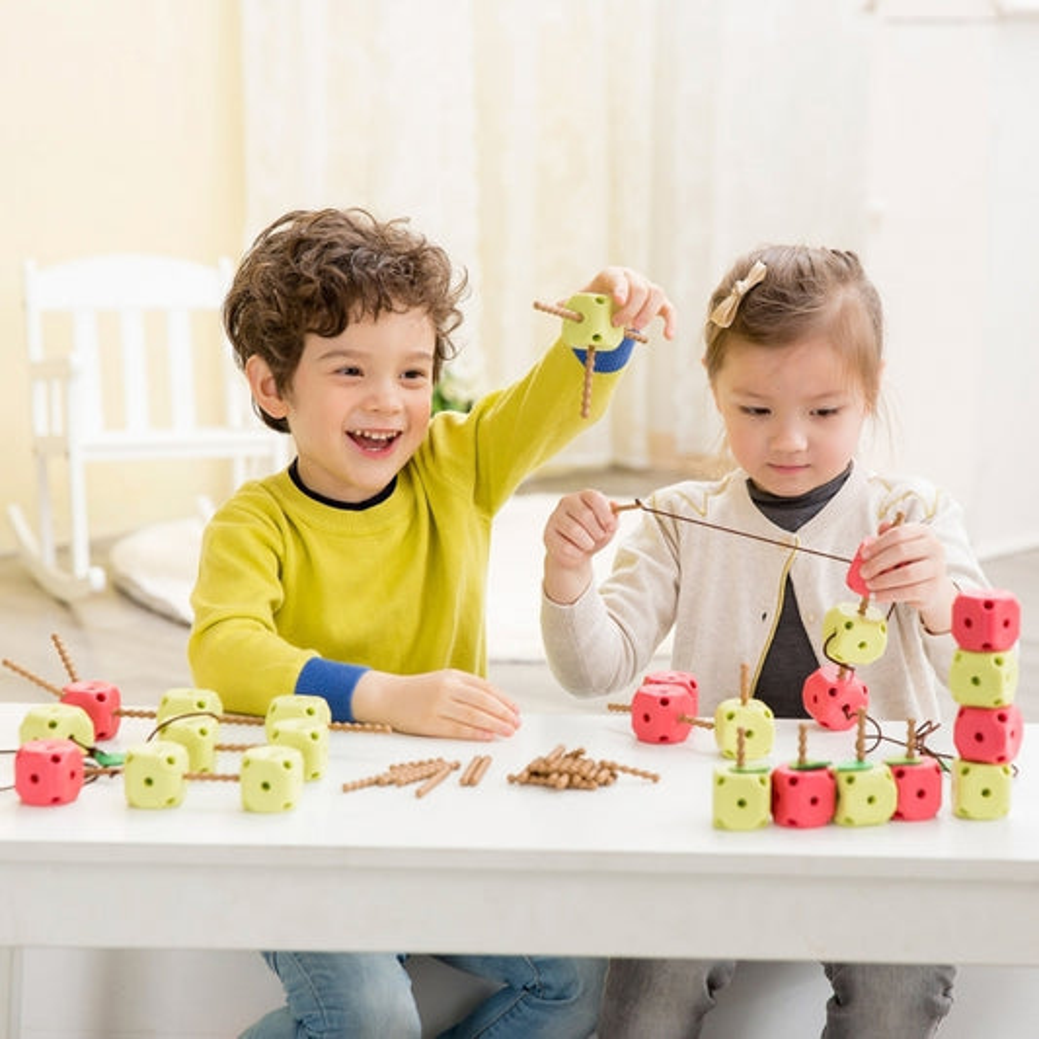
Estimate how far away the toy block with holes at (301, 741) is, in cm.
155.4
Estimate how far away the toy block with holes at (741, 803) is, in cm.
146.5
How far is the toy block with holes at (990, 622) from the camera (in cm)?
150.7
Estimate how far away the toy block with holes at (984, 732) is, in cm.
150.9
